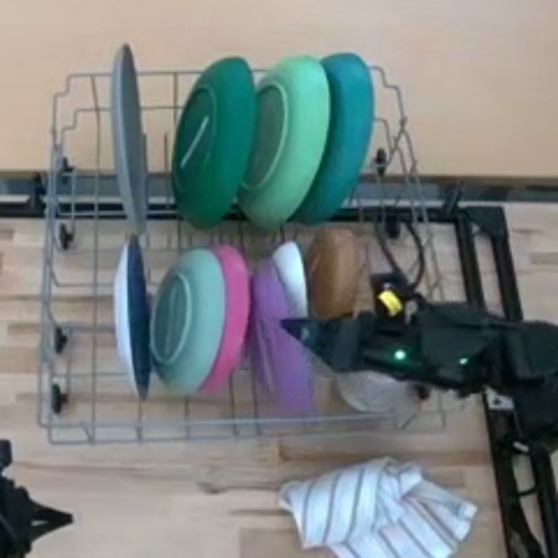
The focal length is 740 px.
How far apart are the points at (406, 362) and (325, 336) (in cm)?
8.9
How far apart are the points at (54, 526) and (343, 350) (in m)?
0.38
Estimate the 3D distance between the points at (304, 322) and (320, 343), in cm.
3.0
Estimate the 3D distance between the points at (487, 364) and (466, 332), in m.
0.06
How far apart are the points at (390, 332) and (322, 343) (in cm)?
7.2
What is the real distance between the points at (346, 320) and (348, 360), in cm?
3.9
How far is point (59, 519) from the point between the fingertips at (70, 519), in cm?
1.4
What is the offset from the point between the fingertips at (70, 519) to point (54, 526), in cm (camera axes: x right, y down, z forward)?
-1.4, 0.1, -2.6
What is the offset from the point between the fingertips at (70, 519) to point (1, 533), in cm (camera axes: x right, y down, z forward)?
-4.8, -1.9, -12.7
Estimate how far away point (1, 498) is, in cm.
74.5
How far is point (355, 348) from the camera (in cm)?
73.3
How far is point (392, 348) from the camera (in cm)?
78.4
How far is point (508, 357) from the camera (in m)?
0.76
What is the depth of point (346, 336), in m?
0.73
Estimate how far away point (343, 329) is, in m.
0.73
